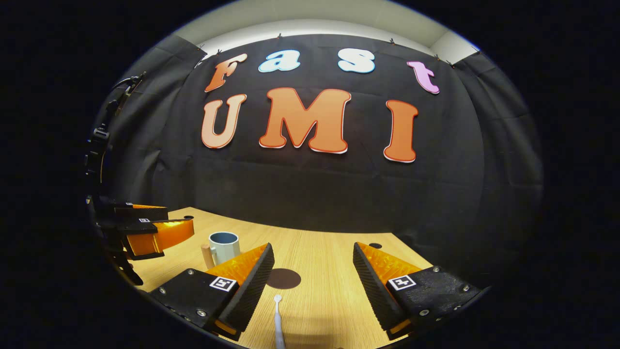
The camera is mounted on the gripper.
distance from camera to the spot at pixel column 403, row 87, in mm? The spot at pixel column 403, row 87 sits about 505 mm away.
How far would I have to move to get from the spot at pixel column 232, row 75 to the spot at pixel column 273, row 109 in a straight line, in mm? About 414 mm.
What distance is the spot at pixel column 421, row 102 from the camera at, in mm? About 499 mm.
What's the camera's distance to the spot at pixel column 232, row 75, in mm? Its depth is about 577 mm.
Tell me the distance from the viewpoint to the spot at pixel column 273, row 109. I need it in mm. I'd estimate 573 mm.
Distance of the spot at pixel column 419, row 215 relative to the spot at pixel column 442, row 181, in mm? I get 214 mm.
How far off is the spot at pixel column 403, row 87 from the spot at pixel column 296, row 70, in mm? 508 mm
